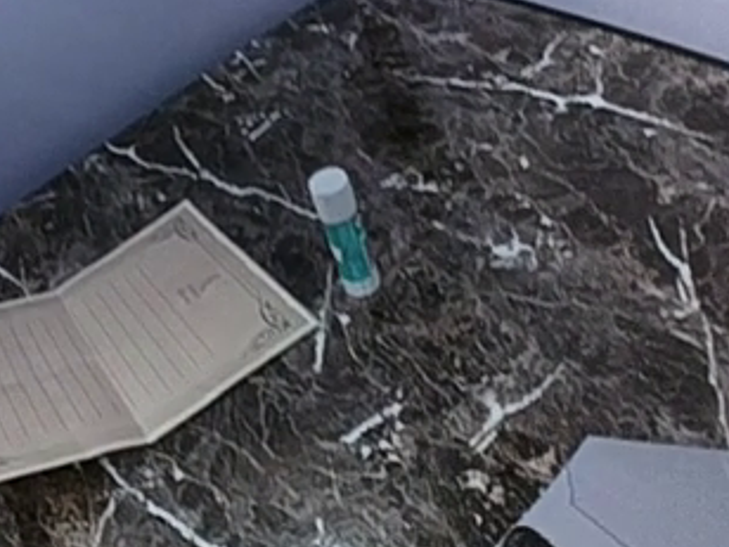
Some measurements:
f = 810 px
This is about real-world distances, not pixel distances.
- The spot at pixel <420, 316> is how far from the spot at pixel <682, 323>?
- roughly 15.8 cm
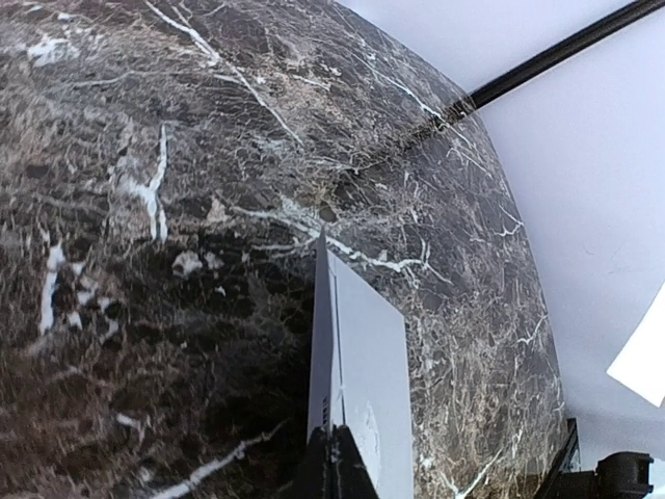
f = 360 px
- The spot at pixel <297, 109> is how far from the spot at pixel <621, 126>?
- roughly 65.3 cm
